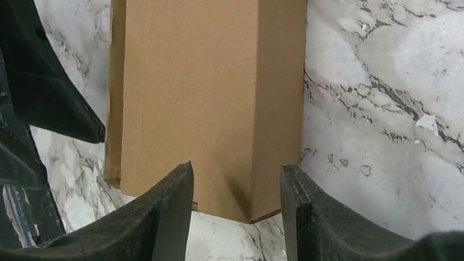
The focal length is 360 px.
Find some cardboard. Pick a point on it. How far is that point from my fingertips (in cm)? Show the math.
Where the fingertips would meet: pixel (236, 170), depth: about 14.9 cm
Cardboard: pixel (215, 5), depth: about 16.7 cm
Forward = object depth - fingertip depth = 16.7 - 14.9 = 1.8 cm
Right of the fingertips: about -1.0 cm
Down from the fingertips: about -7.4 cm
Distance = sqrt(forward^2 + right^2 + down^2) = sqrt(1.8^2 + (-1.0)^2 + (-7.4)^2) = 7.7 cm
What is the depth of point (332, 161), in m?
0.19
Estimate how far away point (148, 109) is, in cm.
19.4
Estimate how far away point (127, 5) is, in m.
0.20
